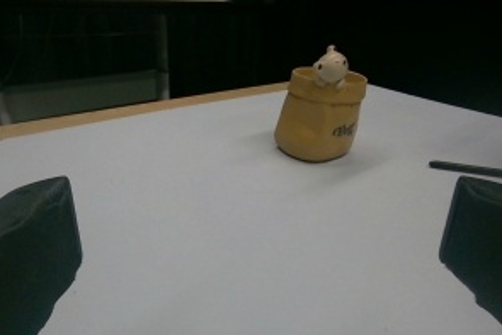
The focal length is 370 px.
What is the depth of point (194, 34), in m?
2.19
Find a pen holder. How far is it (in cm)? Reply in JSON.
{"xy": [320, 116], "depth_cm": 34.6}
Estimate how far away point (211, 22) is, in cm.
225.6
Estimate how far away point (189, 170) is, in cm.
33.8
